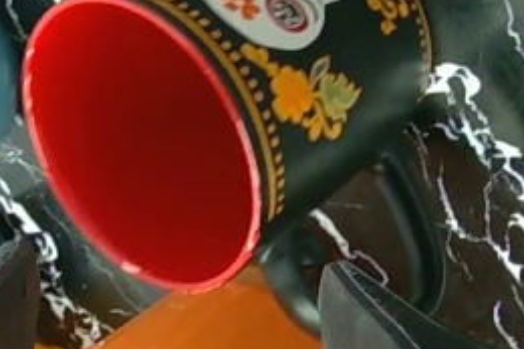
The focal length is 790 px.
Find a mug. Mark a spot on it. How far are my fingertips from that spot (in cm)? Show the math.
Where the fingertips would meet: at (169, 277), depth ~ 14.9 cm
Mug: at (303, 43), depth ~ 23.9 cm
Forward = object depth - fingertip depth = 23.9 - 14.9 = 9.0 cm
Right of the fingertips ~ 3.9 cm
Down from the fingertips ~ -5.9 cm
Total distance = sqrt(forward**2 + right**2 + down**2) = sqrt(9.0**2 + 3.9**2 + (-5.9)**2) = 11.4 cm
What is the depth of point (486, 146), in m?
0.296
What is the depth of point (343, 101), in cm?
24.9
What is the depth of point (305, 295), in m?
0.249
